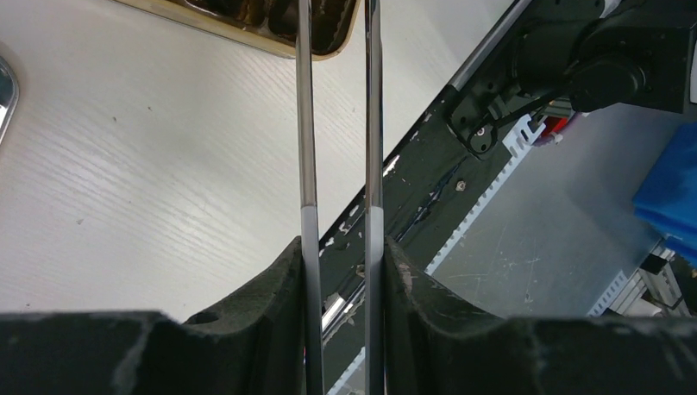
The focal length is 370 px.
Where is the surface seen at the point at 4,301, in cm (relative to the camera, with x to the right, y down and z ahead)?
(-21.4, 6.5, 23.1)

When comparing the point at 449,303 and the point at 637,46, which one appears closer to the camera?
the point at 449,303

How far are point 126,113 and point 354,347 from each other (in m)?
0.290

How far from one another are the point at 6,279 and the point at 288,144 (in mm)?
195

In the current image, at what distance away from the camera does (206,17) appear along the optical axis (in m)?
0.181

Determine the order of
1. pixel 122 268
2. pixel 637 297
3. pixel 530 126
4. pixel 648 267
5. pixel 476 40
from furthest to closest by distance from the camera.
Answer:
pixel 637 297
pixel 648 267
pixel 530 126
pixel 476 40
pixel 122 268

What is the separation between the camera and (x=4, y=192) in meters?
0.213

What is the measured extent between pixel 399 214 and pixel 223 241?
15.7 centimetres

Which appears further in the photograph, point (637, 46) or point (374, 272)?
point (637, 46)

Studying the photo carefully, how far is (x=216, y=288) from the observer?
29.2 centimetres

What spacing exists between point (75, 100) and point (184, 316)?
169 mm

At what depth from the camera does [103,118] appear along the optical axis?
0.222 meters

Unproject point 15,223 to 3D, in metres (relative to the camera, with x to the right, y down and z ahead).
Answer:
(-0.198, 0.016, 0.220)

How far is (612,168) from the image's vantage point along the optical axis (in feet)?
1.561

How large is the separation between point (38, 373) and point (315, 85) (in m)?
0.261

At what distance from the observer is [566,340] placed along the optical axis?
0.033m

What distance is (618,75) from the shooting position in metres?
0.237

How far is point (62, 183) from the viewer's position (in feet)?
0.735

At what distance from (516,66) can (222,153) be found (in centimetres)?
25.9

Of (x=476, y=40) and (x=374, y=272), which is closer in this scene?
(x=374, y=272)

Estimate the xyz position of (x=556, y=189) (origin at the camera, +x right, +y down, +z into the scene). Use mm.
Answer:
(246, -10, 437)

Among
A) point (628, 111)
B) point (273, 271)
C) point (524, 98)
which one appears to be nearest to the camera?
point (273, 271)

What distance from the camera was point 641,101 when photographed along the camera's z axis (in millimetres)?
248
